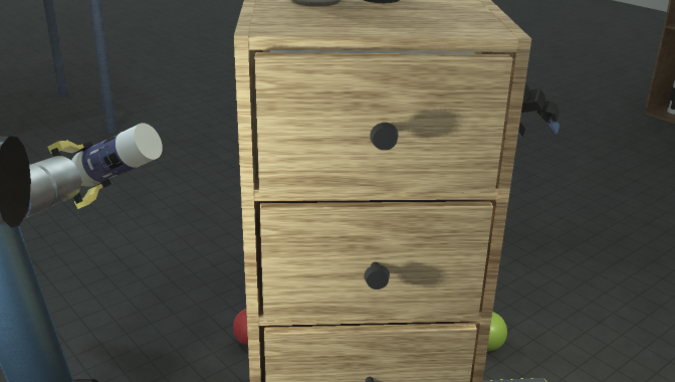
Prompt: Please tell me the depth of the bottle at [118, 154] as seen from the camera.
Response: ~44.3 in

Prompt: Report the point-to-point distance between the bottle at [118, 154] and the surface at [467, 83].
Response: ~25.0 in

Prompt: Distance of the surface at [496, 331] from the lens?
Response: ~49.6 in

